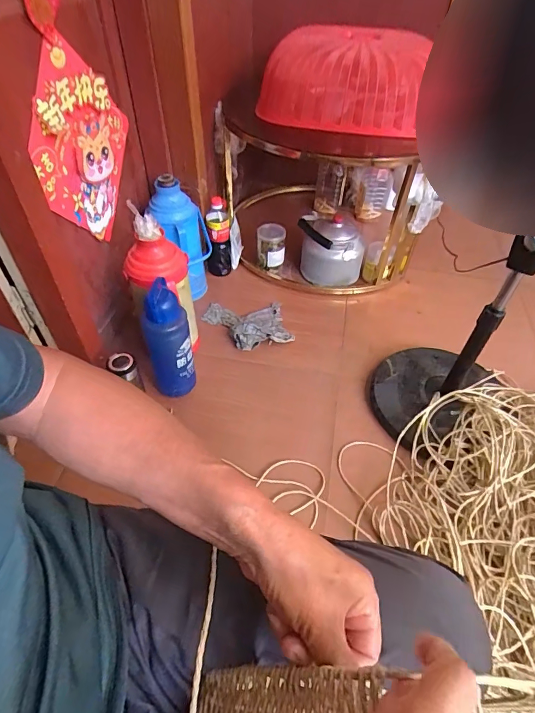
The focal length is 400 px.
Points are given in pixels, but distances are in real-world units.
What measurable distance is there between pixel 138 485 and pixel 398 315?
1.091m

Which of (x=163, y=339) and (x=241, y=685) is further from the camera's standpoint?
(x=163, y=339)

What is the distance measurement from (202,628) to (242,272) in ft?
3.823

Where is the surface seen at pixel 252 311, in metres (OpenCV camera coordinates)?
(-0.049, -0.146, 1.291)

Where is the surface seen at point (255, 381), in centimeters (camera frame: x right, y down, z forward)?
(-3.4, 6.9, 109.8)

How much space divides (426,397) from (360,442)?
22.1 cm

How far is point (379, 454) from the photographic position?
3.075 feet

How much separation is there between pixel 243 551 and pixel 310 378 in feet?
2.647

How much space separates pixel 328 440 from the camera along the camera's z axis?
3.150 ft

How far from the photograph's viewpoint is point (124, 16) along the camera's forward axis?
33.42 inches

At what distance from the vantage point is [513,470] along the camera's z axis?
0.832 meters

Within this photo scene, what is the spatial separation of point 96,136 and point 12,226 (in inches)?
12.48

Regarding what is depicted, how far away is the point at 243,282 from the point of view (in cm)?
134.8

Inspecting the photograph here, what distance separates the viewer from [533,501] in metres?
0.771

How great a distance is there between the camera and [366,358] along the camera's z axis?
113.3 cm

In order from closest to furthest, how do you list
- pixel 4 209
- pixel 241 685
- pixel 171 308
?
pixel 241 685
pixel 4 209
pixel 171 308

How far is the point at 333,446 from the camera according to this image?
94.6cm

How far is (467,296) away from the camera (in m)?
1.248

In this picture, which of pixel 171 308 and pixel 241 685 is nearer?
pixel 241 685

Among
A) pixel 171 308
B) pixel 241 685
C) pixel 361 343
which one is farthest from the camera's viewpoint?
pixel 361 343

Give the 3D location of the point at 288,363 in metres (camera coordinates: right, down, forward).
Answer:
(0.059, 0.019, 1.117)

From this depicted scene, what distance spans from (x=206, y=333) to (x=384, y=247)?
0.646m

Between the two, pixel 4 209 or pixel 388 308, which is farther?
pixel 388 308
